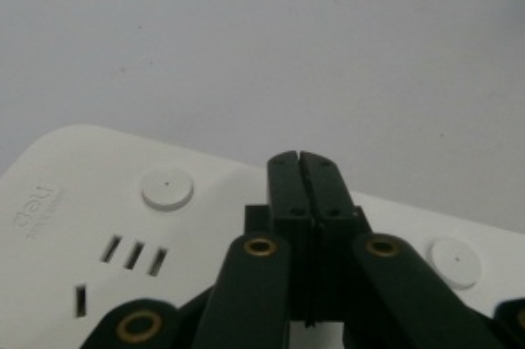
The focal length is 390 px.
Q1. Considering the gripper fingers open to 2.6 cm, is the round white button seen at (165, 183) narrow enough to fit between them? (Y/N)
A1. Y

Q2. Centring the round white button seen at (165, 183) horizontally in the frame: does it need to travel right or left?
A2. Right

